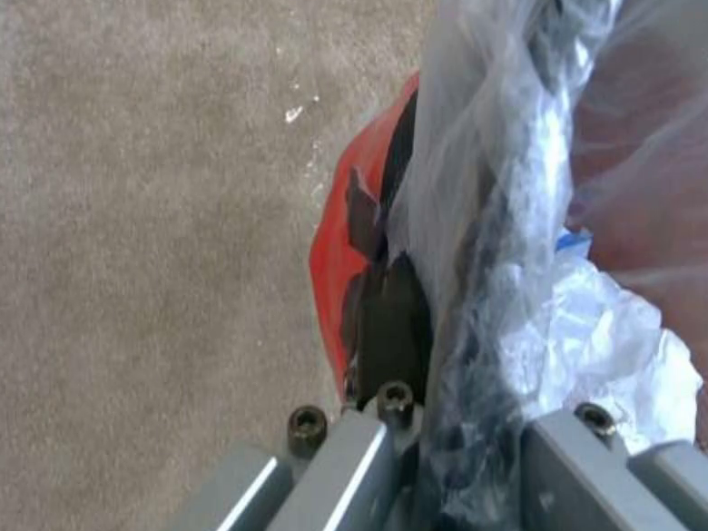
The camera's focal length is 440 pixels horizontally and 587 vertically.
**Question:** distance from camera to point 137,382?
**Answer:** roughly 16.9 inches

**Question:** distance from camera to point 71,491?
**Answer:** roughly 15.6 inches

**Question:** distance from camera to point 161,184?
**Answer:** roughly 18.3 inches

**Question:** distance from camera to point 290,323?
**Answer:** roughly 19.3 inches

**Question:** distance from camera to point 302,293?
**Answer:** roughly 19.7 inches

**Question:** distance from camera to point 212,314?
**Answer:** roughly 18.2 inches

